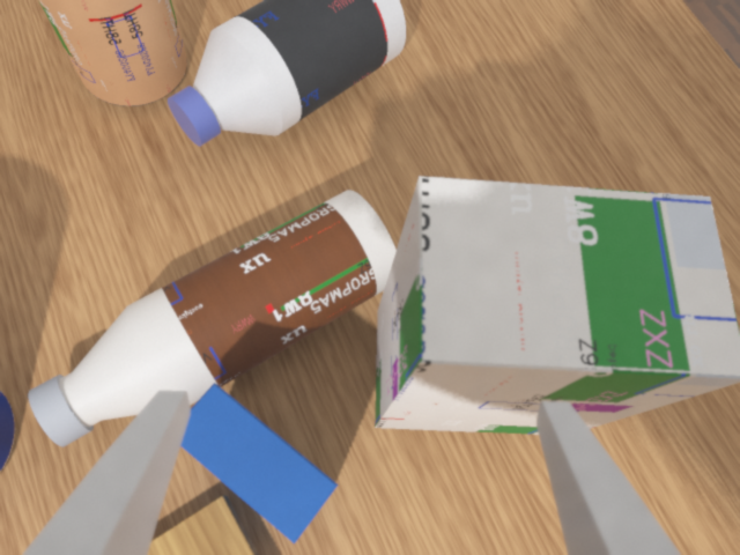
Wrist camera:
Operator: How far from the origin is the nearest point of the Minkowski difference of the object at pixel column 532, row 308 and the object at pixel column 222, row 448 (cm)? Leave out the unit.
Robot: 3.8
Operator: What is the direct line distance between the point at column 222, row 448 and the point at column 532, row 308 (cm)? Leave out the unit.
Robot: 11.9
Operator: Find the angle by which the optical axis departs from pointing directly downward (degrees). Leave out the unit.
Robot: 22
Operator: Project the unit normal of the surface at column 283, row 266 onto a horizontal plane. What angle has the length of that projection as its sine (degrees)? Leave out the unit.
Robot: 3
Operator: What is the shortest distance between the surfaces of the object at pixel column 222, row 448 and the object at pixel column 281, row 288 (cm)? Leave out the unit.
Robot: 1.3
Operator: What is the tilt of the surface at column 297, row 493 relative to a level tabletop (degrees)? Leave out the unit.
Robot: 0
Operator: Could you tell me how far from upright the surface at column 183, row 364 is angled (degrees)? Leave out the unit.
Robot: 52
